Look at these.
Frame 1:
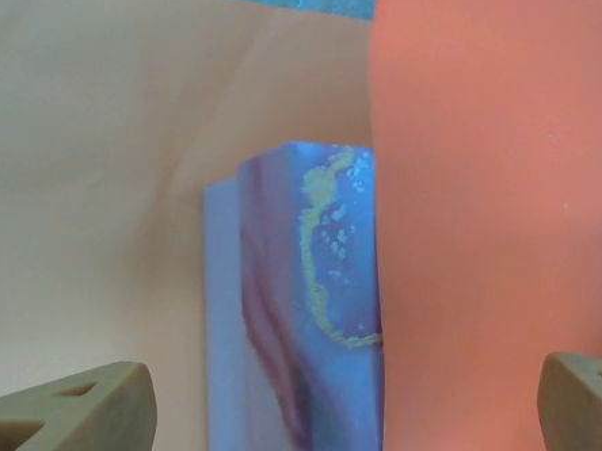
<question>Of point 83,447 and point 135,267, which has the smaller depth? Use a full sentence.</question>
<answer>When point 83,447 and point 135,267 are compared by distance to the camera, the closer is point 83,447.</answer>
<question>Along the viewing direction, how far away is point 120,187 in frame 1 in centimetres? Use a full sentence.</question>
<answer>From the lens, point 120,187 in frame 1 is about 15.5 cm away.</answer>
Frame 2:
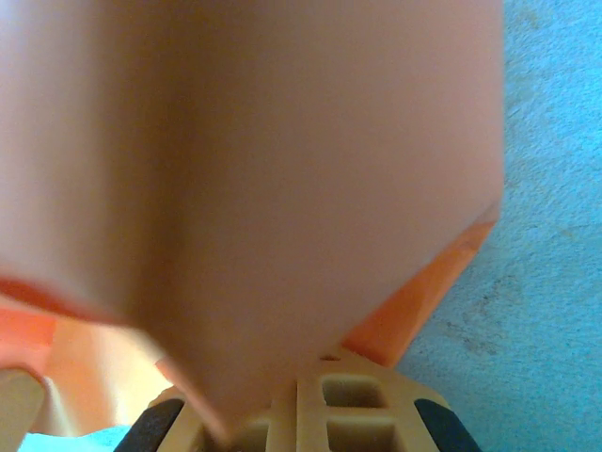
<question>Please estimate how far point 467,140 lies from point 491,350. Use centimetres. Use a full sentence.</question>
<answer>The 3D distance between point 467,140 and point 491,350 comes to 4.1 cm.</answer>
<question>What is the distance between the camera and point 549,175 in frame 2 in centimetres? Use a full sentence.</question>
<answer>In camera coordinates, point 549,175 in frame 2 has a depth of 6.6 cm.</answer>
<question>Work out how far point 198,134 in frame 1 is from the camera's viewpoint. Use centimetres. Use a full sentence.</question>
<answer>Along the camera's viewing axis, point 198,134 in frame 1 is 16.6 cm out.</answer>
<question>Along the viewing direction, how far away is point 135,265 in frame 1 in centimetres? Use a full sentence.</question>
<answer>The z-distance from the camera to point 135,265 in frame 1 is 15.6 cm.</answer>
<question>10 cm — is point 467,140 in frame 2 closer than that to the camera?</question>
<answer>Yes.</answer>
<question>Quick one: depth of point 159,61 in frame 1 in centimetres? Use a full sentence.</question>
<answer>The photo places point 159,61 in frame 1 at a depth of 16.1 cm.</answer>
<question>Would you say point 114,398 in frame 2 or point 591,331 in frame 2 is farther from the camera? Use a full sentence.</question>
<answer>Comparing point 591,331 in frame 2 and point 114,398 in frame 2, the more distant object is point 114,398 in frame 2.</answer>
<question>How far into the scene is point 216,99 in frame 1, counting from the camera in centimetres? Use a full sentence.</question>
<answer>Point 216,99 in frame 1 sits 16.8 cm from the camera.</answer>
